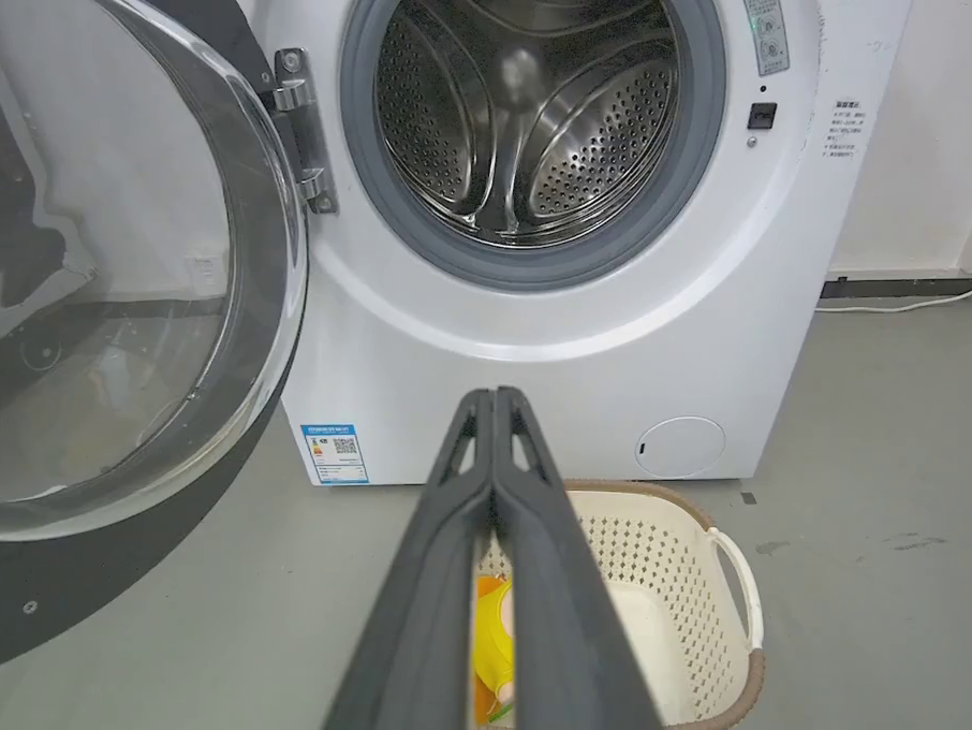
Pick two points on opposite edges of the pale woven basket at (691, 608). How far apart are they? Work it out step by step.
Physical size ≈ 22.8 cm
Edges: (639, 483), (738, 722)
Size in pixels = √((738 − 639)² + (722 − 483)²) = 259 px
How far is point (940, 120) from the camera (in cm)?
92.3
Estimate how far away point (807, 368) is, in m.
0.95
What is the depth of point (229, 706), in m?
0.53
